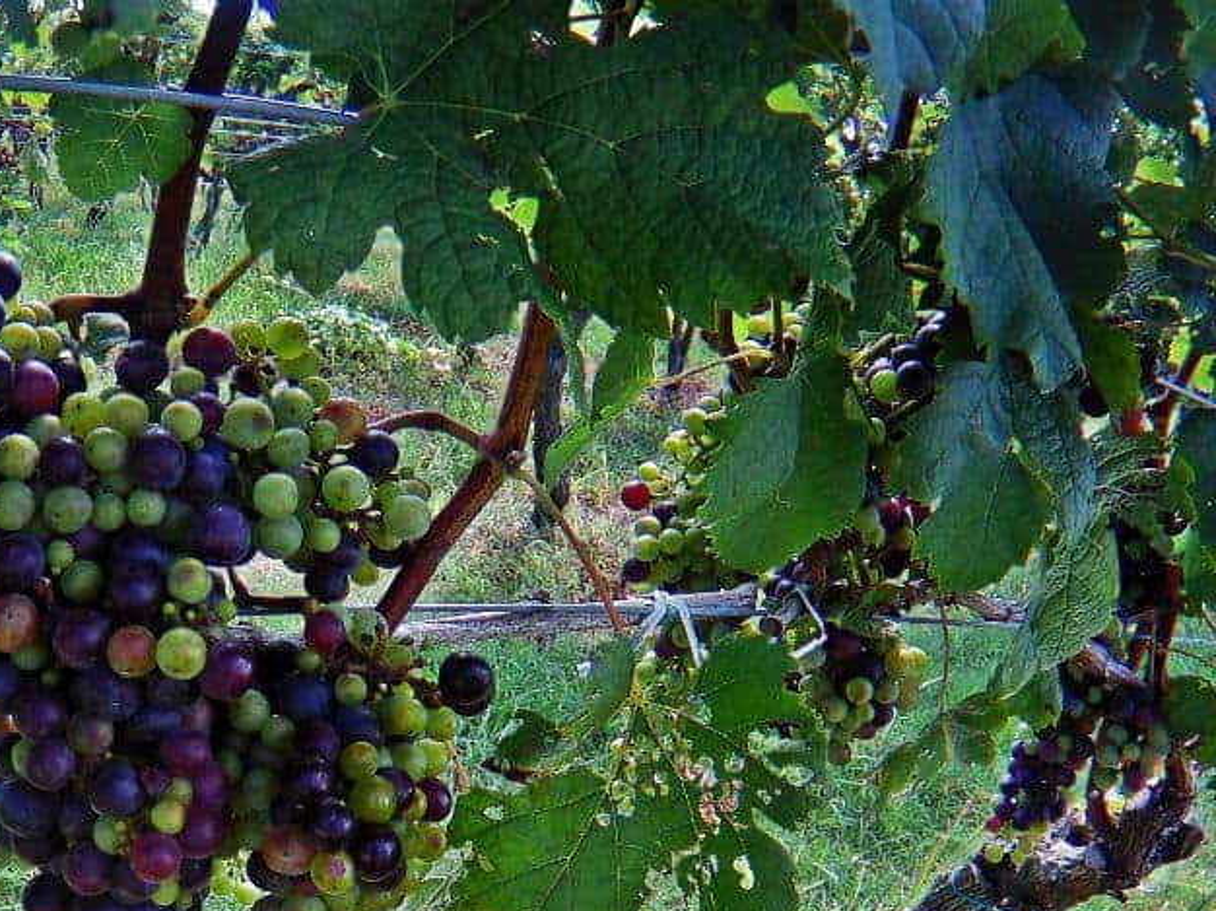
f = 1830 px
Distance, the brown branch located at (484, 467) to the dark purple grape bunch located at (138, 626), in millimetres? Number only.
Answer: 127
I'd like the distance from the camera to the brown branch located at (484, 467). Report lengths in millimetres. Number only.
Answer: 555
